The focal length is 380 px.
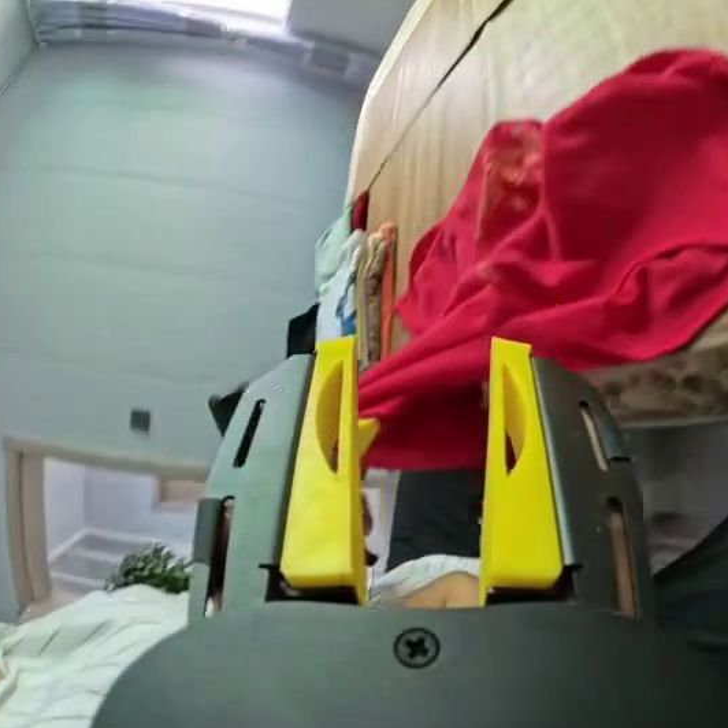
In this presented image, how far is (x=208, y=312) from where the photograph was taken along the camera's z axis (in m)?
2.07

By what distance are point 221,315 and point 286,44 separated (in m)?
1.97

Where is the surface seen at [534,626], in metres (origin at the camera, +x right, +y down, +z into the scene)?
(0.023, 0.038, 0.043)

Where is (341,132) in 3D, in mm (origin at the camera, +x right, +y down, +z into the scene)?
(-202, -1577, 2366)

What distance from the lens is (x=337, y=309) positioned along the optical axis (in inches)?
40.40

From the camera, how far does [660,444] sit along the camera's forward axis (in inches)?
29.95

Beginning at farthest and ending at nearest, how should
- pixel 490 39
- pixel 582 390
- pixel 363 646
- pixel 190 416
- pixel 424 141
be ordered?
pixel 190 416 > pixel 424 141 > pixel 490 39 > pixel 582 390 > pixel 363 646

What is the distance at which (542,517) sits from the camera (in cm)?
6.4

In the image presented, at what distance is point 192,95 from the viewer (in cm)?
214.8

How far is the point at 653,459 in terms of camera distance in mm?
773

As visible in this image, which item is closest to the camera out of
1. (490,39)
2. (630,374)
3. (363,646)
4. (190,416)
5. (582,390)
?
(363,646)

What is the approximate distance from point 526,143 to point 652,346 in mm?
290

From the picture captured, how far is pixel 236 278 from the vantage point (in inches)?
83.67

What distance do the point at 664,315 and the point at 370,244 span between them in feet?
2.54

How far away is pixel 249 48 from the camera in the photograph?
2.22 metres

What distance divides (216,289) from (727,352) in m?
2.23

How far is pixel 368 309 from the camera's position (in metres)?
0.87

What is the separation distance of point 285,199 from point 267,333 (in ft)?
2.75

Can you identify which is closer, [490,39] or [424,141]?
[490,39]

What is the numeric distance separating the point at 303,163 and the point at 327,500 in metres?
2.60

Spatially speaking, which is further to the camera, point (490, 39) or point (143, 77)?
point (143, 77)

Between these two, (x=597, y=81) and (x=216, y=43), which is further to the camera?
(x=216, y=43)

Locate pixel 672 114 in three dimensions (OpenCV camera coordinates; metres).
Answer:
(0.247, -0.213, 0.208)
